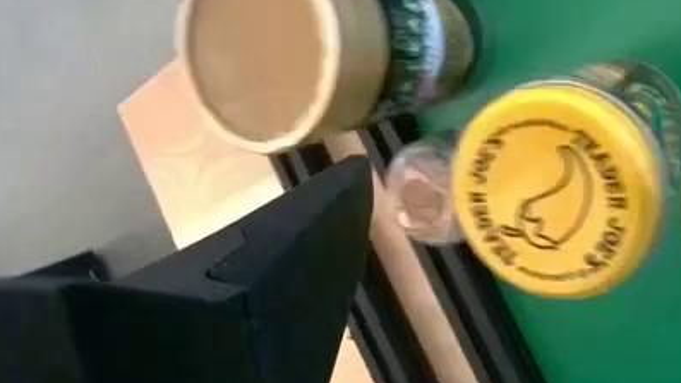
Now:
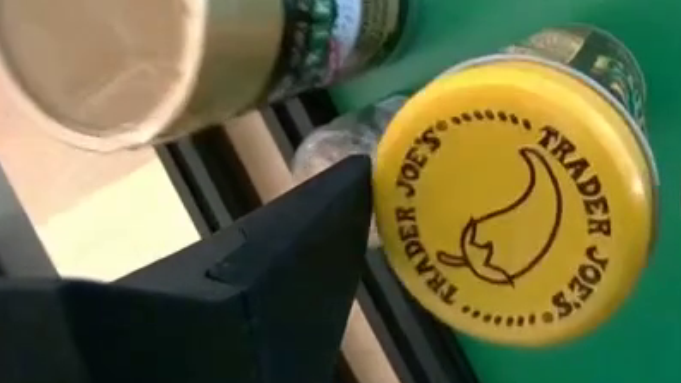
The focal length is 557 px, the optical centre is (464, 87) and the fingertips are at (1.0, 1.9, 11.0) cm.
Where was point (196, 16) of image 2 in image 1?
[331, 55]
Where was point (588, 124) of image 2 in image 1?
[609, 127]
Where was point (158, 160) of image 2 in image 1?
[274, 175]
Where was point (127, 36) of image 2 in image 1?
[280, 71]
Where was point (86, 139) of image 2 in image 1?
[250, 144]
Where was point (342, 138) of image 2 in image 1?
[427, 152]
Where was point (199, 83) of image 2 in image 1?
[331, 103]
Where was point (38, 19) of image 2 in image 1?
[222, 59]
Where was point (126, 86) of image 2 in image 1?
[278, 107]
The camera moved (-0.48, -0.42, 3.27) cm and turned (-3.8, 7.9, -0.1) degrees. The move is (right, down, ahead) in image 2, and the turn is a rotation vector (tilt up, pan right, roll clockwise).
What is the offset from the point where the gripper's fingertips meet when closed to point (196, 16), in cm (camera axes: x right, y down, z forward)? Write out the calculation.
In image 1: (331, 55)
Lens distortion: small
Corrected for the turn = (331, 55) rotated by (3.8, -7.9, 0.1) degrees = (245, 15)
Shift in x = 245 - 196 = 49 px
Pixels from centre = 245 - 464 = -219 px
Depth = (focal length * move right - pixels from centre * move ahead) / shift = (557 * (-0.48) - (-219) * 3.27) / 49 = (-267.36 - (-716.13)) / 49 = 448.77 / 49 = 9.2 cm
Right of the camera = (x - centre x) * depth / focal length = (196 - 464) * 9.2 / 557 = -4.4 cm
Down from the camera = (y - centre y) * depth / focal length = (16 - 87) * 9.2 / 557 = -1.2 cm
From the fingertips = (right, down, depth) - fingertips = (-4.4, -1.2, 9.2) - (1.0, 1.9, 11.0) = (-5.4, -3.1, -1.8) cm
Would closing now pinch that exact spot? no
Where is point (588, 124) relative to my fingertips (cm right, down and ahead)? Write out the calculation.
In image 1: (609, 127)
Lens distortion: small
Corrected for the turn = (609, 127) rotated by (3.8, -7.9, 0.1) degrees = (529, 90)
Shift in x = 529 - 588 = -59 px
Pixels from centre = 529 - 464 = 65 px
Depth = (focal length * move right - pixels from centre * move ahead) / shift = (557 * (-0.48) - 65 * 3.27) / (-59) = (-267.36 - 212.55) / (-59) = -479.91 / (-59) = 8.1 cm
Right of the camera = (x - centre x) * depth / focal length = (588 - 464) * 8.1 / 557 = 1.8 cm
Down from the camera = (y - centre y) * depth / focal length = (124 - 87) * 8.1 / 557 = 0.5 cm
From the fingertips = (right, down, depth) - fingertips = (1.8, 0.5, 8.1) - (1.0, 1.9, 11.0) = (0.8, -1.4, -2.9) cm
Would closing now pinch that exact spot? no
